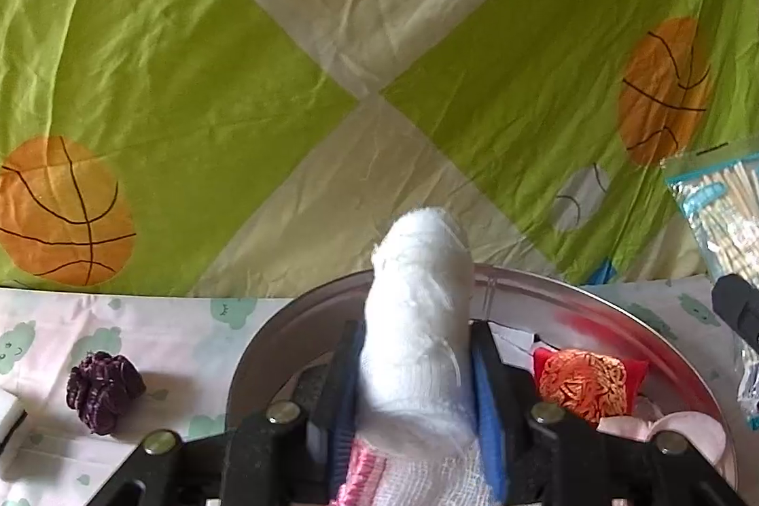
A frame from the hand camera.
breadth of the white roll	2.7 cm
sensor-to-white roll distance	8.8 cm
